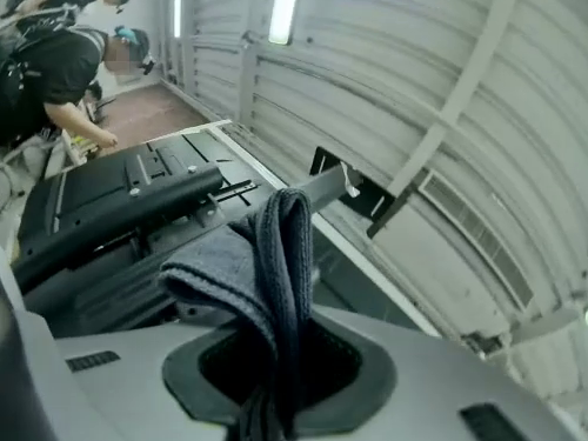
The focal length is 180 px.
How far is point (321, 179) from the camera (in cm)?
36.8
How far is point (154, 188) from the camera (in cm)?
22.2
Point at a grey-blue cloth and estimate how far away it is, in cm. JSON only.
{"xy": [249, 268], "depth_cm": 9.1}
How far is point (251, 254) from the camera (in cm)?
9.8
